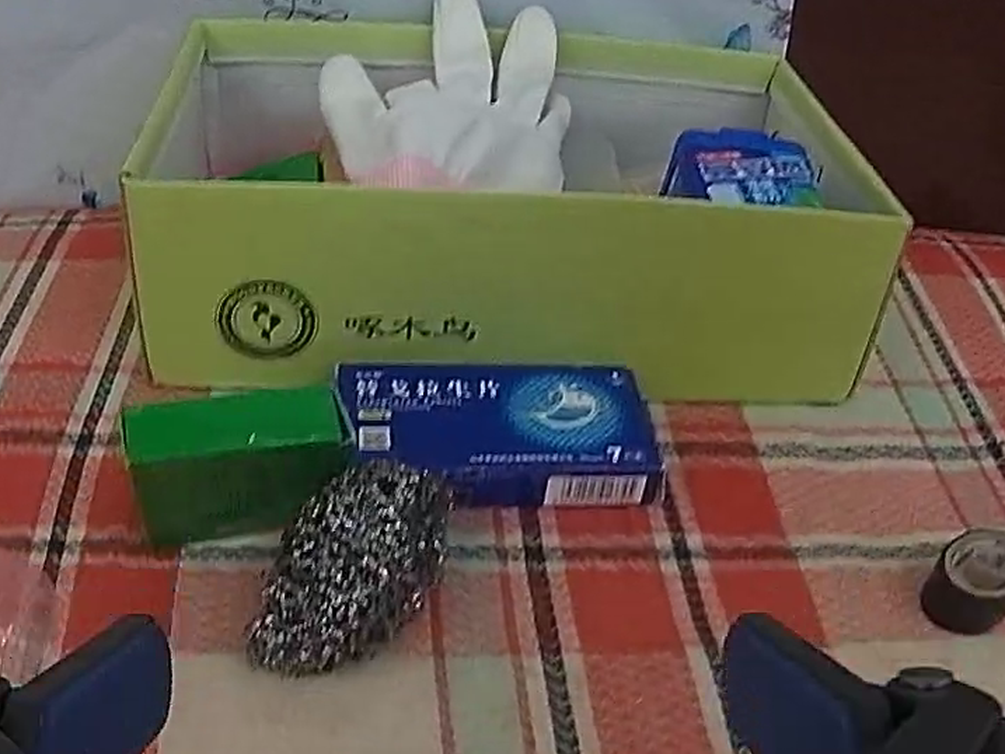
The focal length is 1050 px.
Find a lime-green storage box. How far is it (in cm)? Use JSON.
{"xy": [260, 282], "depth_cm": 35.1}
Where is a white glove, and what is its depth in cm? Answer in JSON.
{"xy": [439, 136], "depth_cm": 39.5}
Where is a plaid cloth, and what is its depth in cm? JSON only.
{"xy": [540, 744], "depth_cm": 27.4}
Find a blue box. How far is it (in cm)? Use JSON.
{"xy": [501, 433], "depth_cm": 34.7}
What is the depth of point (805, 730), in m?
0.111
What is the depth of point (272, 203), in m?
0.331
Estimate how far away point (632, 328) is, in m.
0.372
